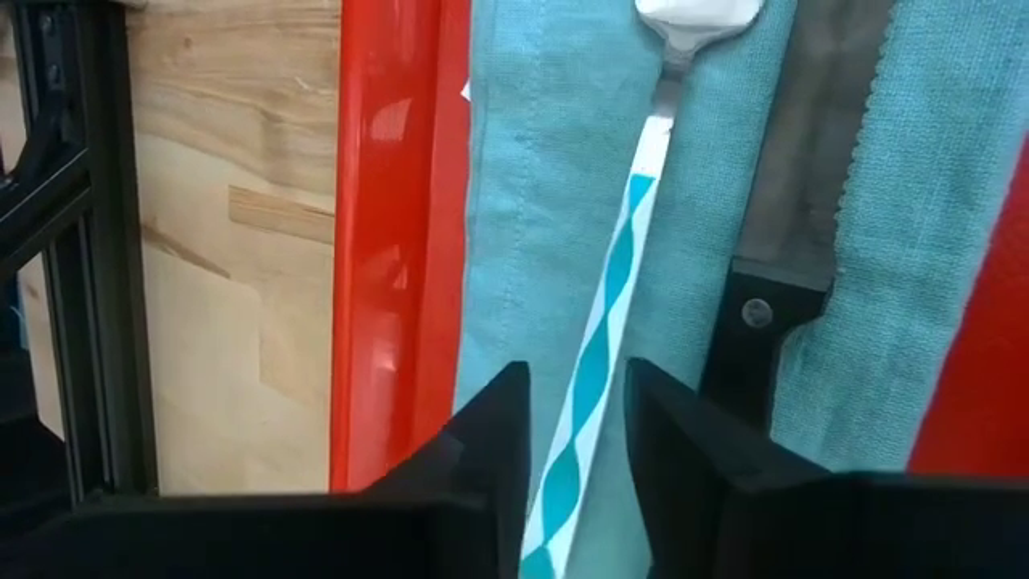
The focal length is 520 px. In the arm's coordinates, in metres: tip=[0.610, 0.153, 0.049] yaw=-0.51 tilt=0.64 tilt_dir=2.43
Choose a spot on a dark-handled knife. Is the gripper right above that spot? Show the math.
Dark-handled knife: at (803, 193)
Where the gripper would land: (626, 345)
Offset right in the picture ~ 0.034 m
Offset up in the picture ~ 0.037 m
Picture right, in the arm's axes = (cos(yaw), sin(yaw)) = (cos(-0.51), sin(-0.51)) = (0.873, -0.488)
Picture up, in the arm's axes = (-sin(yaw), cos(yaw)) = (0.488, 0.873)
Move = offset right * picture right + offset up * picture up = 0.034 * (0.873, -0.488) + 0.037 * (0.488, 0.873) = (0.048, 0.016) m
New position = tip + move = (0.610, 0.153) + (0.048, 0.016) = (0.658, 0.169) m
Distance to move = sqrt(0.048**2 + 0.016**2) = 0.051 m
Lined up (within 0.02 m)? 0.051 >= 0.02, so no
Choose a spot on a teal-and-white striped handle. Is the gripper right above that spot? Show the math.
Teal-and-white striped handle: at (619, 274)
Where the gripper would land: (626, 345)
Offset right in the picture ~ -0.003 m
Offset up in the picture ~ 0.017 m
Picture right, in the arm's axes = (cos(yaw), sin(yaw)) = (cos(-0.51), sin(-0.51)) = (0.873, -0.488)
Picture up, in the arm's axes = (-sin(yaw), cos(yaw)) = (0.488, 0.873)
Move = offset right * picture right + offset up * picture up = -0.003 * (0.873, -0.488) + 0.017 * (0.488, 0.873) = (0.006, 0.016) m
New position = tip + move = (0.610, 0.153) + (0.006, 0.016) = (0.616, 0.169) m
Distance to move = sqrt(0.006**2 + 0.016**2) = 0.017 m
Lined up (within 0.02 m)? 0.017 < 0.02, so yes
